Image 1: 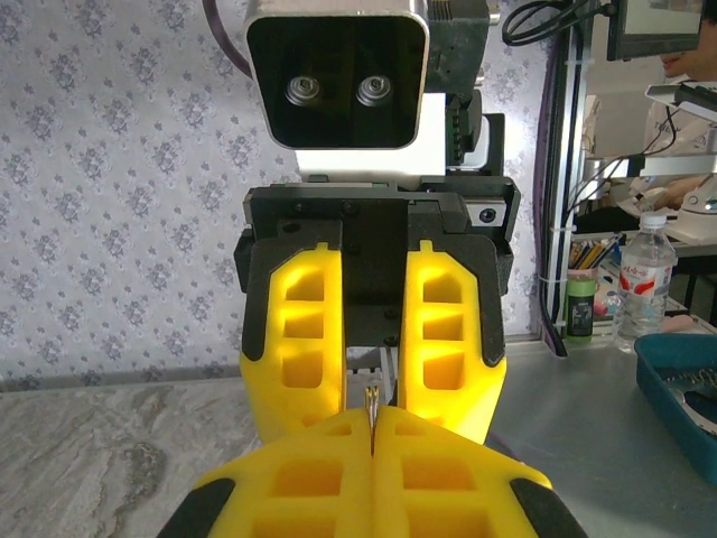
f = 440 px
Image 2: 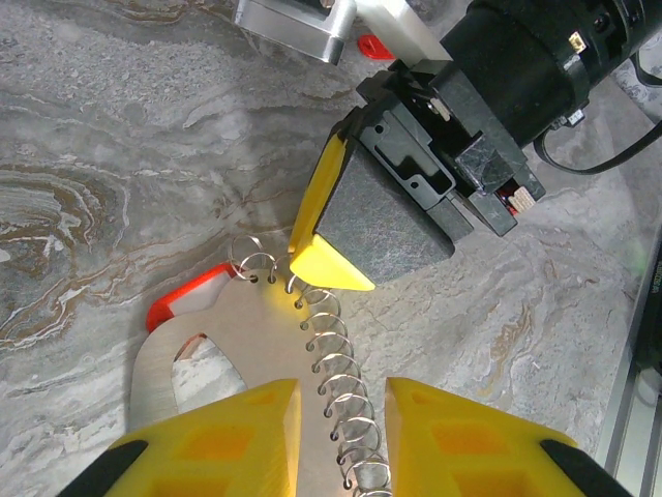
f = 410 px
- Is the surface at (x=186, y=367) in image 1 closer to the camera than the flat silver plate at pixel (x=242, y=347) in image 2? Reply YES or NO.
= NO
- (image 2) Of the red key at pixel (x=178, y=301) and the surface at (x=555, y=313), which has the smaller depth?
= red key at pixel (x=178, y=301)
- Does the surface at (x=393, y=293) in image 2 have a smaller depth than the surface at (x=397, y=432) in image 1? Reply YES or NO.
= NO
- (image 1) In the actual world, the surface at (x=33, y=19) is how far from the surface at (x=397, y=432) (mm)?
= 793
